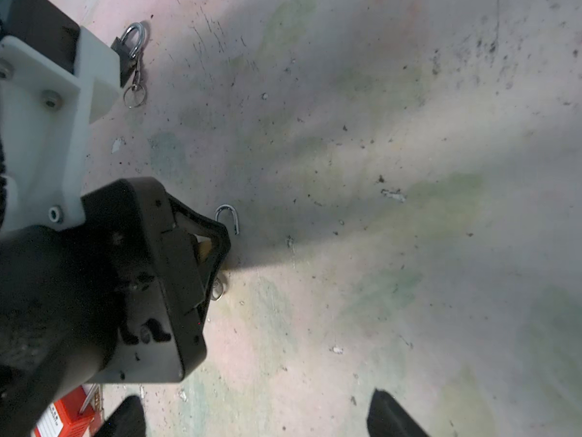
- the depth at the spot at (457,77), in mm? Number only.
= 165
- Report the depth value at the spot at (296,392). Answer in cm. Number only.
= 17.8
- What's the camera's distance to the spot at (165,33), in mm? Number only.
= 257
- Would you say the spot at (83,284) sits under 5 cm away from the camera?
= No
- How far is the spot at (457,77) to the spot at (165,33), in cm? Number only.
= 21.6
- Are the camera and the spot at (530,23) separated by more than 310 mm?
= No
